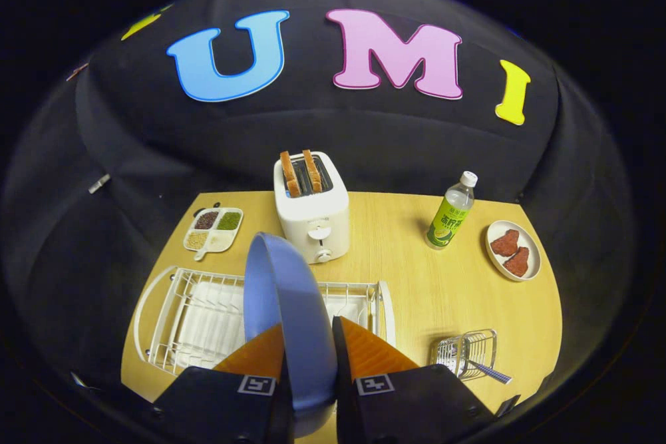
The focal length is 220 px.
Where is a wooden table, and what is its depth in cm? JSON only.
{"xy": [420, 285], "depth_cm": 38.6}
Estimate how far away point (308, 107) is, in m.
0.452
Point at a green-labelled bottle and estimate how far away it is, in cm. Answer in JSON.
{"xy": [452, 212], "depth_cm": 36.2}
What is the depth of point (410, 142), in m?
0.513
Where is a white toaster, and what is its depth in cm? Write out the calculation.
Pixel: (313, 218)
Edges: (277, 212), (348, 203)
Apparent size = √((348 - 277)² + (212 - 203)²) = 72 px
Real size ≈ 11.5 cm
Distance = focal length · real size / apparent size = 220 · 11.5 / 72 = 35.1 cm
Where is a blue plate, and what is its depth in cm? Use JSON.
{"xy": [287, 298], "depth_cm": 9.8}
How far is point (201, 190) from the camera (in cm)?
71.1
